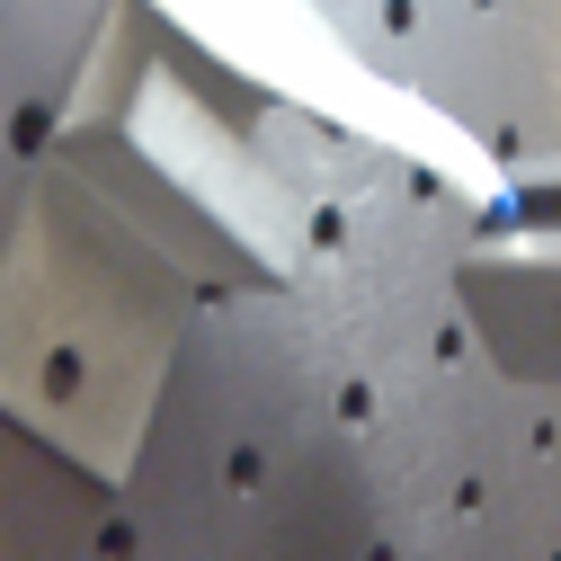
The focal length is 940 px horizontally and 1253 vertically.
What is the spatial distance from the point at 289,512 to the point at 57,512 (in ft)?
0.14

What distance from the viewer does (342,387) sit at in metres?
0.17

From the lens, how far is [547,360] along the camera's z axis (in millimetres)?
129

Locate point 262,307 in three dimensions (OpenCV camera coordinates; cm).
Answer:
(-0.3, 0.3, 15.7)

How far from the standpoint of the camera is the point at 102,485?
0.14 m

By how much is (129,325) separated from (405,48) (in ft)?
0.23

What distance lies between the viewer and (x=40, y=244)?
0.13 meters

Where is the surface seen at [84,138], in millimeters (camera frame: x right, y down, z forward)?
(-26, -14, 121)

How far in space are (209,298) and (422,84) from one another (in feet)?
0.18

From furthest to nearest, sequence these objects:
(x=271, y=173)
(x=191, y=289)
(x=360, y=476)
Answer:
(x=360, y=476)
(x=191, y=289)
(x=271, y=173)

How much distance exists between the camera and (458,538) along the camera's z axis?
18.6cm

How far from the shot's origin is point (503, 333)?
0.437 feet

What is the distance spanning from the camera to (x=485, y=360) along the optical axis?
18.8 centimetres

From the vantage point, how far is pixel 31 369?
130mm

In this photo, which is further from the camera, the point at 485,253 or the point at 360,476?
the point at 360,476

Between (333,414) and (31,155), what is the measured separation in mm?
64

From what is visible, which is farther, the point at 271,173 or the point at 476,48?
the point at 476,48

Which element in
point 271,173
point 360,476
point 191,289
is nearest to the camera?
point 271,173

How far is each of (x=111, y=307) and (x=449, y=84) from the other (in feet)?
0.26

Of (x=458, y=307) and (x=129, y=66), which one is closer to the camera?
(x=129, y=66)

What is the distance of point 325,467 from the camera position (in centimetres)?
16.6

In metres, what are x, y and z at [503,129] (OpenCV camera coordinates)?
(0.047, -0.024, 0.193)

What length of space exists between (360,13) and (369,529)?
7.2 cm
